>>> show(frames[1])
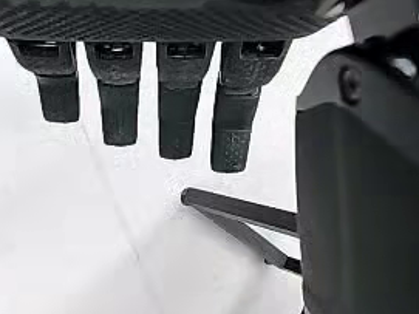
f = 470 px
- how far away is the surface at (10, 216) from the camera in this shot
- 60.7 cm.
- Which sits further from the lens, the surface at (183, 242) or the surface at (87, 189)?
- The surface at (183, 242).
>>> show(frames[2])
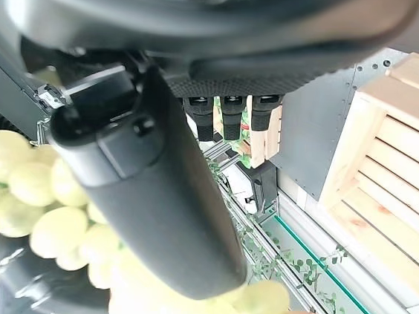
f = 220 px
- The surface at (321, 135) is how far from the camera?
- 71.1 cm.
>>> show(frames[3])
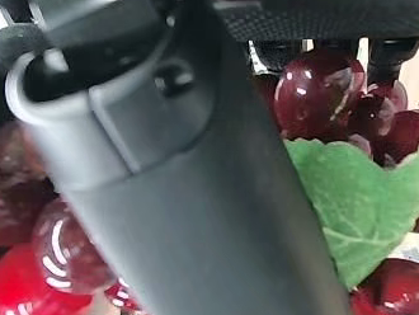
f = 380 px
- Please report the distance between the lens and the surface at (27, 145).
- 10.4 cm.
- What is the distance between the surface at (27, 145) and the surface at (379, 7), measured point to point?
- 8.7 cm.
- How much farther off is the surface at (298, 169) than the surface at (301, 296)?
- 2.8 cm.
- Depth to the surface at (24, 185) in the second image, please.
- 10.2 cm.
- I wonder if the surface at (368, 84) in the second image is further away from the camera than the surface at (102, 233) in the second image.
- Yep.
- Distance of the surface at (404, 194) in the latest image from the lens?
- 9.1 cm.
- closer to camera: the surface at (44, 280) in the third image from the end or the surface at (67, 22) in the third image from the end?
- The surface at (67, 22) in the third image from the end.
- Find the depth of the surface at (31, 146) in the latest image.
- 10.4 cm.
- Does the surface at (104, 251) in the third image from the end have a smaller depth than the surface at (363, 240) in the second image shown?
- Nope.
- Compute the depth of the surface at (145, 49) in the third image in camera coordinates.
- 5.4 cm.
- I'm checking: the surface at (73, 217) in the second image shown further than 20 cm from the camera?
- Nope.
